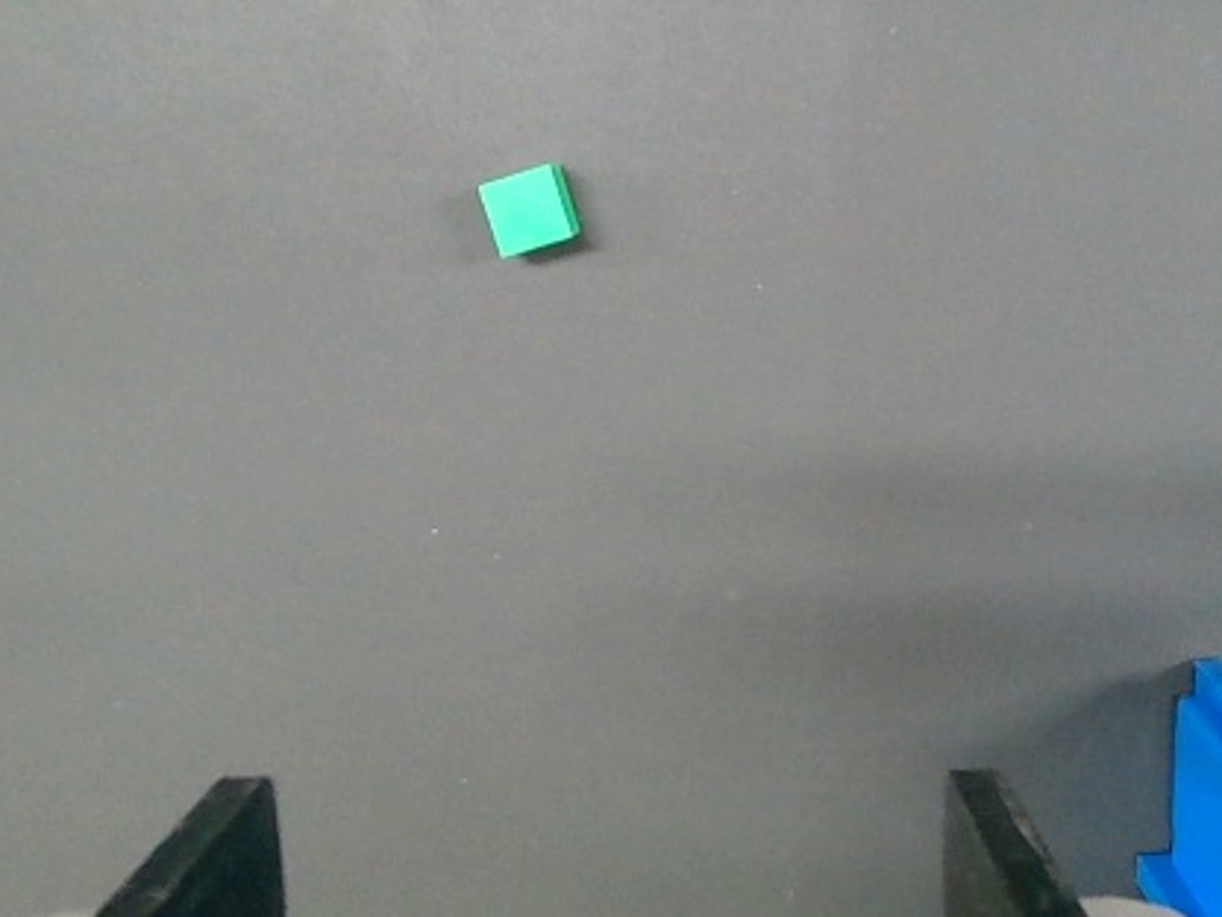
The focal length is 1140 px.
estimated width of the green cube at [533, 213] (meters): 0.039
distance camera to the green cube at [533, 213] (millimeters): 528
